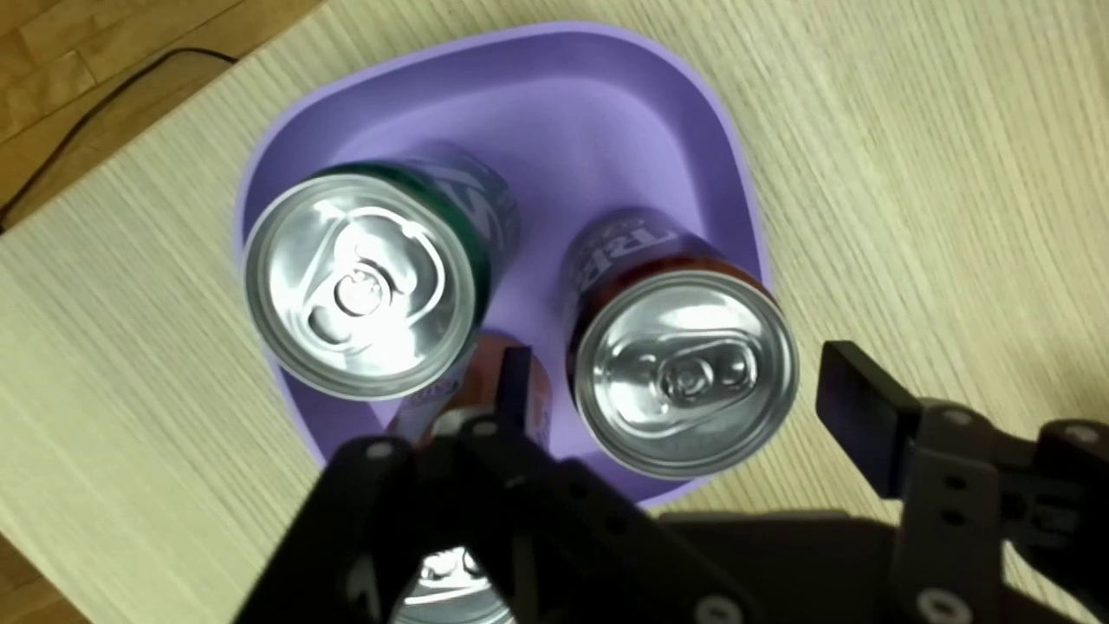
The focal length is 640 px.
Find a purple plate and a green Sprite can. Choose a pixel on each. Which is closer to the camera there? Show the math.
Purple plate: at (564, 98), depth ≈ 23.4 cm
Green Sprite can: at (383, 243), depth ≈ 13.9 cm
Compare the depths: 13.9 < 23.4
Answer: green Sprite can
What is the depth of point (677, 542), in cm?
8.1
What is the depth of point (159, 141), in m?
0.242
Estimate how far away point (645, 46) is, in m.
0.203
